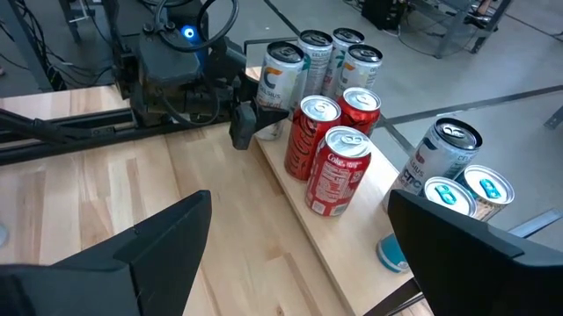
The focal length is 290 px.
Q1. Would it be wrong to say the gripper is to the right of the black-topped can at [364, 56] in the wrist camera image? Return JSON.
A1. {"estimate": "yes"}

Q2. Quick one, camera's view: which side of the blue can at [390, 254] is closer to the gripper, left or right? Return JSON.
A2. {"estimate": "left"}

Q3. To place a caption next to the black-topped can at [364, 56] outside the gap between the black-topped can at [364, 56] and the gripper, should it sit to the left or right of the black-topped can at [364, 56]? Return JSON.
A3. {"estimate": "right"}

